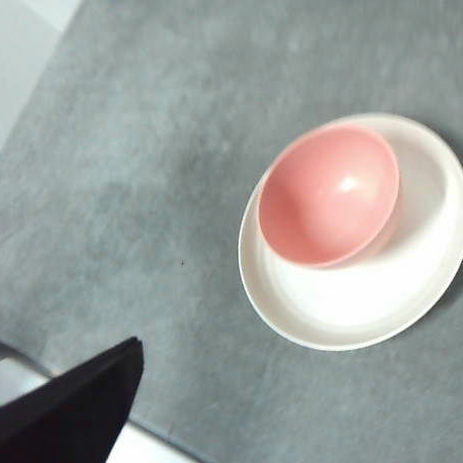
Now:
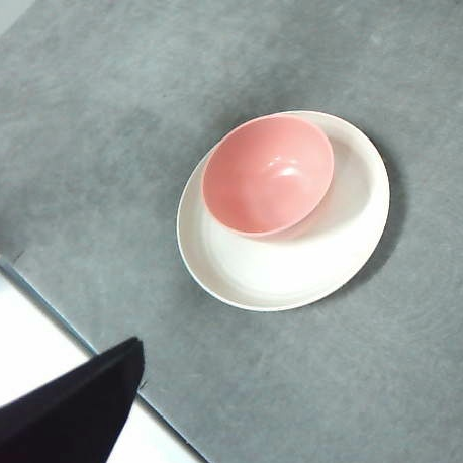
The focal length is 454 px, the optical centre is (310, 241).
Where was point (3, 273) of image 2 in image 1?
[34, 370]
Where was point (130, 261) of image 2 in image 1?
[133, 319]
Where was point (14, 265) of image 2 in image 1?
[40, 359]
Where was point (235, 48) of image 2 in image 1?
[177, 101]
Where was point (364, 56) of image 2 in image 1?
[286, 62]
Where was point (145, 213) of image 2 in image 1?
[136, 273]
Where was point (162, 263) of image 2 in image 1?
[160, 311]
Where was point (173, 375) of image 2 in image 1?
[192, 411]
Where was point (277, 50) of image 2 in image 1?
[212, 88]
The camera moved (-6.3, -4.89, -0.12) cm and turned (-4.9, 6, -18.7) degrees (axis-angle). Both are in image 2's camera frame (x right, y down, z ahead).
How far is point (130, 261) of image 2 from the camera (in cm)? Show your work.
In image 1: (133, 319)
Lens distortion: small
With the camera's turn undone = (133, 319) rotated by (4.9, -6, 18.7) degrees = (67, 212)
Shift in x = 67 - 130 = -63 px
Pixels from centre = 67 - 310 = -243 px
Depth = (focal length * move right - pixels from centre * move ahead) / shift = (454 * (-6.3) - (-243) * (-0.12)) / (-63) = (-2860.2 - 29.16) / (-63) = -2889.36 / (-63) = 45.9 cm
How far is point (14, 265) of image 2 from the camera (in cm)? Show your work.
In image 1: (40, 359)
Lens distortion: small
With the camera's turn undone = (40, 359) rotated by (4.9, -6, 18.7) degrees = (-44, 220)
Shift in x = -44 - 14 = -58 px
Pixels from centre = -44 - 310 = -354 px
Depth = (focal length * move right - pixels from centre * move ahead) / shift = (454 * (-6.3) - (-354) * (-0.12)) / (-58) = (-2860.2 - 42.48) / (-58) = -2902.68 / (-58) = 50.0 cm
